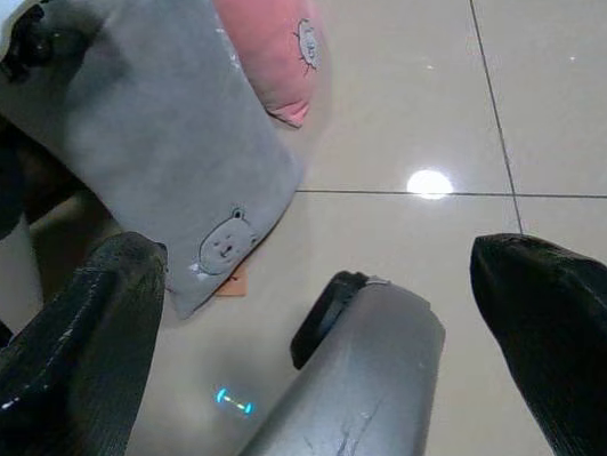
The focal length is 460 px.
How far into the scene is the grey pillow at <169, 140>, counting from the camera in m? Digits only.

0.424

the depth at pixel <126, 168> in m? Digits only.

0.413

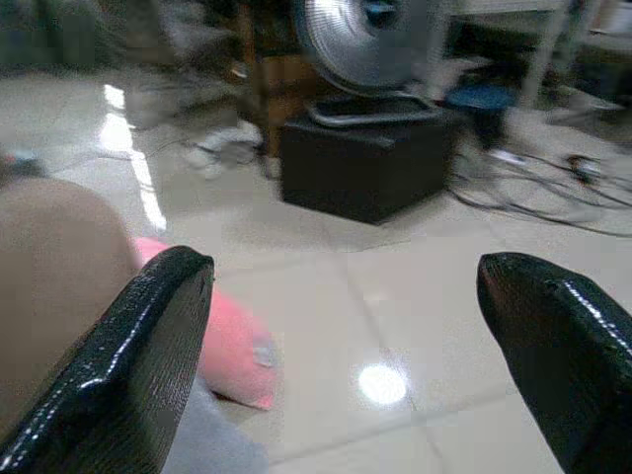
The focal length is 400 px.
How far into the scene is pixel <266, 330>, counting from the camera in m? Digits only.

0.972

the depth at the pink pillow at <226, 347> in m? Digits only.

0.764

